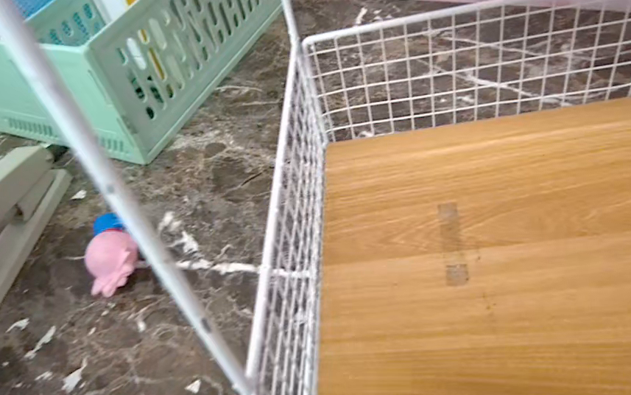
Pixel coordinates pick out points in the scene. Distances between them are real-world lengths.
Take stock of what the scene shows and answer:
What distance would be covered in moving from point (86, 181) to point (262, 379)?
281 mm

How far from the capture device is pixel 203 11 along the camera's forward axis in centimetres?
40.5

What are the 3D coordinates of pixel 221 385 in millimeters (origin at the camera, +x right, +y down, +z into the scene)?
(-47, 88, 245)

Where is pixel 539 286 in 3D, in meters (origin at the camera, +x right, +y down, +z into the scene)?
(0.106, 0.039, 0.227)

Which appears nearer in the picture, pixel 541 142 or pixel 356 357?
pixel 356 357

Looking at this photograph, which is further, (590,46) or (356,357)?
(590,46)

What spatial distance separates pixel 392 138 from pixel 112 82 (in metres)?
0.189

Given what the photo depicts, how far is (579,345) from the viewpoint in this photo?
0.205 meters

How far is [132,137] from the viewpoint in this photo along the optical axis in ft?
1.178

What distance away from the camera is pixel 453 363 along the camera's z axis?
21.2cm

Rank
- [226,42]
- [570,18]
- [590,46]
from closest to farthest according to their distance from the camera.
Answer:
[590,46] → [570,18] → [226,42]

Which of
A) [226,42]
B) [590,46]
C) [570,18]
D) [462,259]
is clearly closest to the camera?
[462,259]

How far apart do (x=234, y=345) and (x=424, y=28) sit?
0.293 m

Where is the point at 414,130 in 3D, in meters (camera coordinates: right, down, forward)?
(0.065, -0.039, 0.318)

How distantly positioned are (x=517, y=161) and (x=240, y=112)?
0.705 feet

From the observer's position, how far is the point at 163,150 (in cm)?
38.5

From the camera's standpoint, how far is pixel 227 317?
0.271 metres

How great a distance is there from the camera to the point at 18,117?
0.417 m

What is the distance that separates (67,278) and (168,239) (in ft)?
0.219

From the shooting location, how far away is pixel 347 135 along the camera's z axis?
13.75 inches

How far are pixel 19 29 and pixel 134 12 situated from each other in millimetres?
299

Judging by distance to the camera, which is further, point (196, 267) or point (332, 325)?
point (196, 267)

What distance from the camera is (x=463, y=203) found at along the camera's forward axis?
0.271m
